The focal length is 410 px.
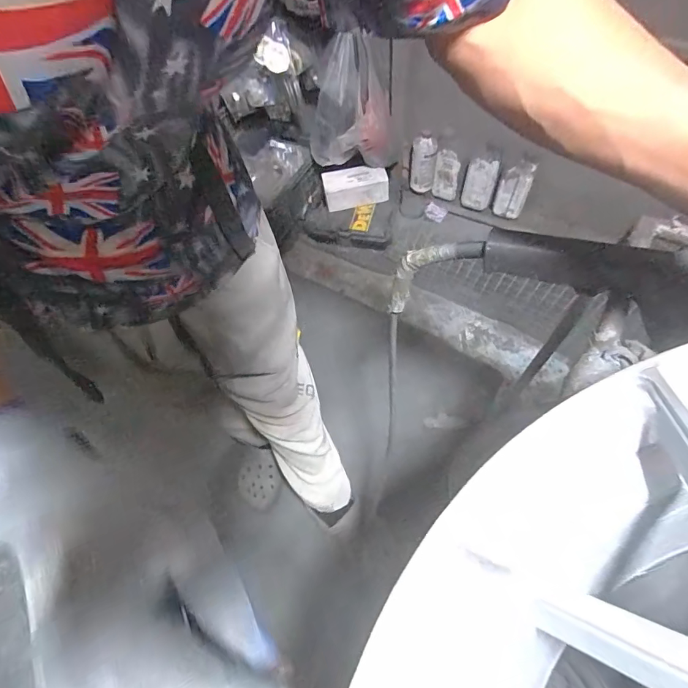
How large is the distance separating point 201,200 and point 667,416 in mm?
435

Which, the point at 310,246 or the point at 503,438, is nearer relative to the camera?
the point at 503,438

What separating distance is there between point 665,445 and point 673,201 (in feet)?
0.47

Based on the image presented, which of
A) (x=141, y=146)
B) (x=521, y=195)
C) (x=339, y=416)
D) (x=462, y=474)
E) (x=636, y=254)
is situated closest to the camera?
(x=141, y=146)

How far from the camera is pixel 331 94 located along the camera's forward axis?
1.12 metres

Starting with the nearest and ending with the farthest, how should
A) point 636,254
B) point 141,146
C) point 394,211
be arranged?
point 141,146 → point 636,254 → point 394,211

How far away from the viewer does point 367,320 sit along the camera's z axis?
47.09 inches

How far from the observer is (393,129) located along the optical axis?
120.8 cm

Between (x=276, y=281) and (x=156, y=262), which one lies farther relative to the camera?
(x=276, y=281)

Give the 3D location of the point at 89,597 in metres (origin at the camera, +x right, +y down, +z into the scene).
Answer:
(-0.103, 0.102, 0.170)

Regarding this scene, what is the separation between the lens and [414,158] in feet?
4.24

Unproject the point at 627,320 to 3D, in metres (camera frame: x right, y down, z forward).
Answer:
(0.260, -0.021, 0.370)

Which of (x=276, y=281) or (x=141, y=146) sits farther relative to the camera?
(x=276, y=281)

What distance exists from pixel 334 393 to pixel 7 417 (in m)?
0.94

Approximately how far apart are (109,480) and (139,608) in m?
0.06

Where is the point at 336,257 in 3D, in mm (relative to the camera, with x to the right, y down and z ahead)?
(-25, -279, 1313)

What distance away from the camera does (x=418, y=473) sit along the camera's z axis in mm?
996

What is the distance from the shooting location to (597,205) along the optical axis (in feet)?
4.00

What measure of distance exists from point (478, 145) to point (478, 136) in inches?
0.90

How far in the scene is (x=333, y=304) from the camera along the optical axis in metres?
1.26

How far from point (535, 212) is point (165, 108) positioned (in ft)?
4.81

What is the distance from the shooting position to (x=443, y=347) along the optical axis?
3.862 feet

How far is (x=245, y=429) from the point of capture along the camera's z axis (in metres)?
0.93
